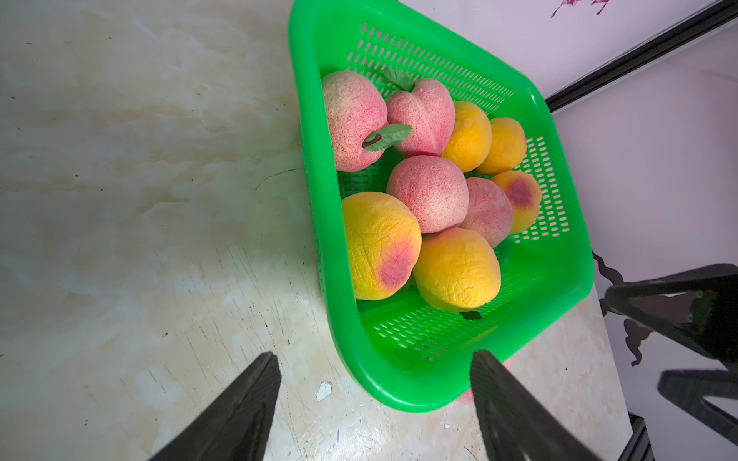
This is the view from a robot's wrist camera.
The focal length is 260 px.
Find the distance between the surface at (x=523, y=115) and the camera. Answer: 34.0 centimeters or so.
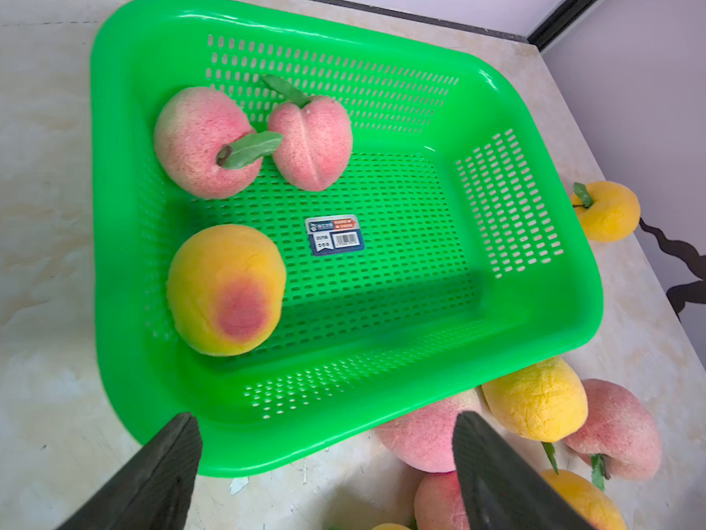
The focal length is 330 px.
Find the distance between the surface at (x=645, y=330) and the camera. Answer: 50.4 centimeters or so.
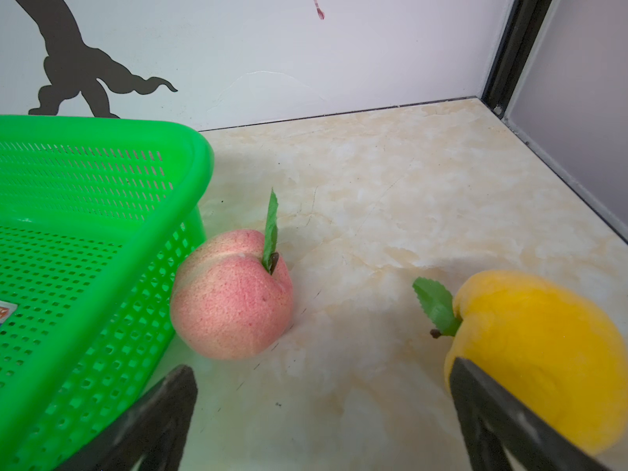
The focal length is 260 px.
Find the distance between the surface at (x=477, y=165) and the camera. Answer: 28.7 centimeters or so.
